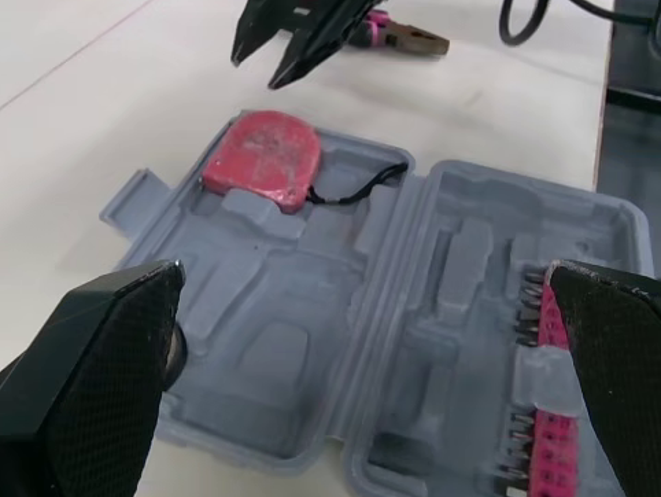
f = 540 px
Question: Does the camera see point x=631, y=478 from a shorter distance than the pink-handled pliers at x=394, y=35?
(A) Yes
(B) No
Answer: (A)

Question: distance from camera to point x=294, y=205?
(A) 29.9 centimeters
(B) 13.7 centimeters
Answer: (A)

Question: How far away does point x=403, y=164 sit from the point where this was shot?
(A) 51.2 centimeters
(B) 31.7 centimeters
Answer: (B)

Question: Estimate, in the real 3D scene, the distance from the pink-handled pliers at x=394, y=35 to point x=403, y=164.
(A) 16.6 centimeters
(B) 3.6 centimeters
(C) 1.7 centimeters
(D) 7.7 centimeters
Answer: (A)

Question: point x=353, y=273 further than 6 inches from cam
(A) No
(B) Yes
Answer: (B)

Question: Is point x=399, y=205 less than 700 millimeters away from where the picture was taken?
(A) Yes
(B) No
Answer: (A)

